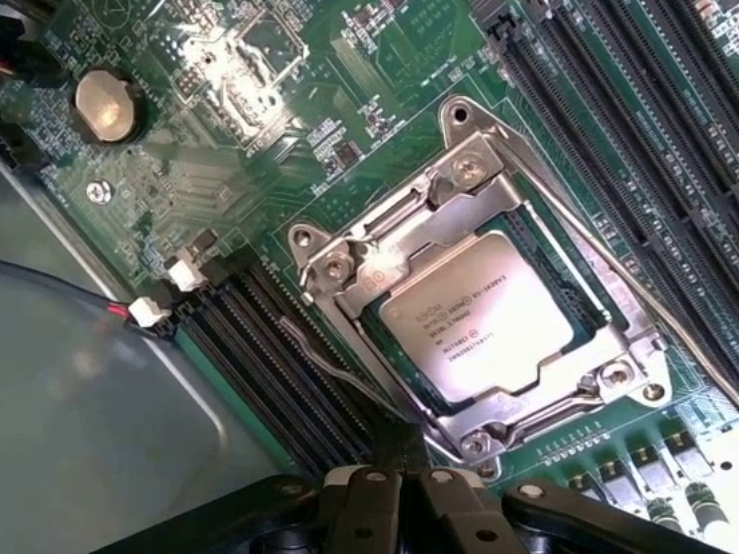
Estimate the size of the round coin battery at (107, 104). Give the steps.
Actual size ≈ 2.1 cm
Opposite edges: (107, 70), (107, 143)
Apparent size = 143 − 70 = 73 px
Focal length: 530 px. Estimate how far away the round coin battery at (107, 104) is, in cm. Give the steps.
Depth = focal length × actual size / apparent size = 530 × 2.1 / 73 = 15.2 cm
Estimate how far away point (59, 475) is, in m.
0.131
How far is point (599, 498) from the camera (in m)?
0.159
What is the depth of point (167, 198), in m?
0.166
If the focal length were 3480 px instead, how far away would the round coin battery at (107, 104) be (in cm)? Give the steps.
Depth = focal length × actual size / apparent size = 3480 × 2.1 / 73 = 100.1 cm
